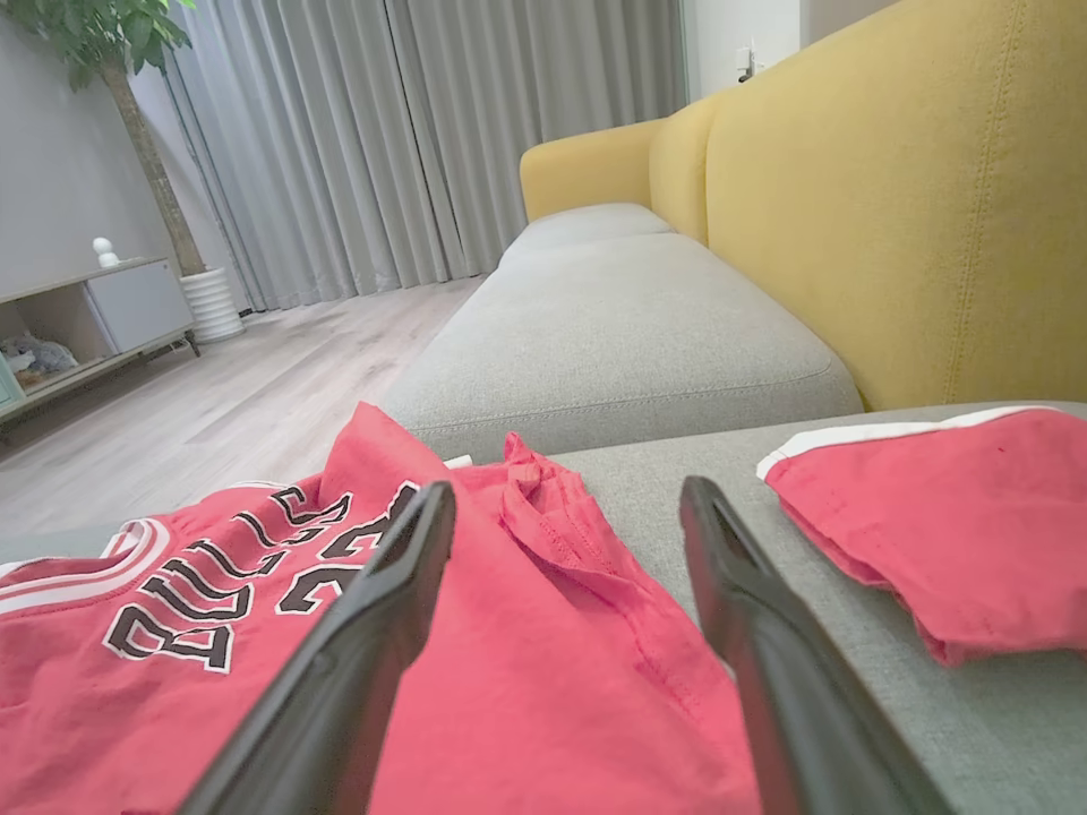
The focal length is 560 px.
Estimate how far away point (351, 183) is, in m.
3.34
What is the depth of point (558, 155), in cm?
259.0
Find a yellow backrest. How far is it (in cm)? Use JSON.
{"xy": [994, 171], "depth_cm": 41.7}
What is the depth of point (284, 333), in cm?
291.3
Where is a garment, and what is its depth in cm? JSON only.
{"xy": [999, 513], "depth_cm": 21.1}
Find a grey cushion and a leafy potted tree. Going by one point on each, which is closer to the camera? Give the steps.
Grey cushion: at (617, 343), depth: about 64.6 cm
Leafy potted tree: at (109, 35), depth: about 241.9 cm
Comparison: 64.6 < 241.9
Closer to the camera: grey cushion
